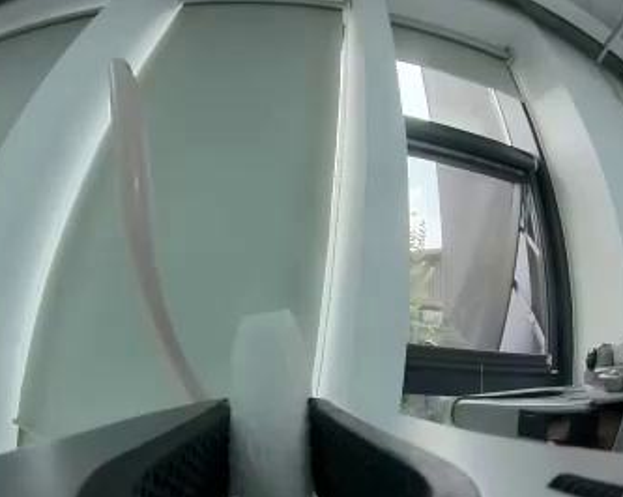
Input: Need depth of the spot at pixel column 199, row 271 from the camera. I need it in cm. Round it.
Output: 72
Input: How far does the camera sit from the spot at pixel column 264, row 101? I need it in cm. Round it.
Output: 99
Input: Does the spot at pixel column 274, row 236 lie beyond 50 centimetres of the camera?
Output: yes
